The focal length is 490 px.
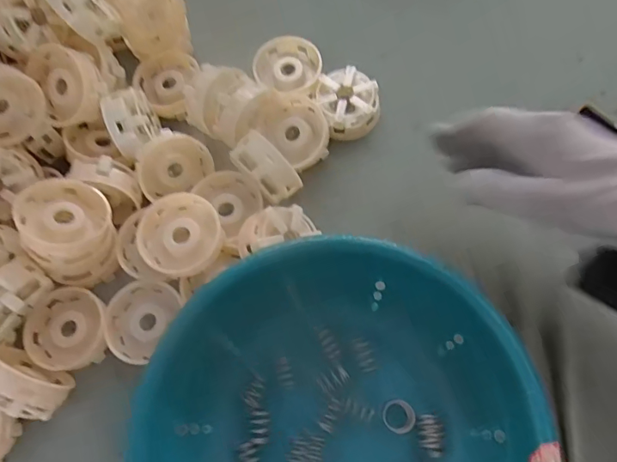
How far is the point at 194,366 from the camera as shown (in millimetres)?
378

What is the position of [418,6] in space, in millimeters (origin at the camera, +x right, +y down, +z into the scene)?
(125, -255, 554)

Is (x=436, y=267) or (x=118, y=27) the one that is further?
(x=118, y=27)

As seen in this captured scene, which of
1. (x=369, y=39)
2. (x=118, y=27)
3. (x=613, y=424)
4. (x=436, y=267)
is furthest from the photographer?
(x=369, y=39)

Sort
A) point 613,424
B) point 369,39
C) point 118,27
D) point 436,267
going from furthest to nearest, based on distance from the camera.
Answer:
point 369,39 → point 118,27 → point 613,424 → point 436,267

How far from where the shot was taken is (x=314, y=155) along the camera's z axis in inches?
18.12

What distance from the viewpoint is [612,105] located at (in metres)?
0.484

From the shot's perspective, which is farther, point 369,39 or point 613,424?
point 369,39

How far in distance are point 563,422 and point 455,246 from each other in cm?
16.3

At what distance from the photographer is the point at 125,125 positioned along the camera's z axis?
17.01 inches

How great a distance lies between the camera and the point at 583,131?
0.315m

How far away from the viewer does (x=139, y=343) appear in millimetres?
405

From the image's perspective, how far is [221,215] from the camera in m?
0.447

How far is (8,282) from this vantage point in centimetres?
36.8

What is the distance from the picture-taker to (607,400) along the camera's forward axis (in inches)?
15.44

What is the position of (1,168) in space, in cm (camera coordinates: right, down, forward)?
(-26.2, -5.3, 41.7)

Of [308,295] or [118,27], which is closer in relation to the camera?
[308,295]

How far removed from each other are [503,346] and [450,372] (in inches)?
2.42

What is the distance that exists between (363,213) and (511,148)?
0.555ft

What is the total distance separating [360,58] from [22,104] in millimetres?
334

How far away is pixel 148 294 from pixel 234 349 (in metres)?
0.093

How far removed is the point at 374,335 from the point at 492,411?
4.07 inches

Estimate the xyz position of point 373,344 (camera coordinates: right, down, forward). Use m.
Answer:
(0.053, 0.093, 0.399)
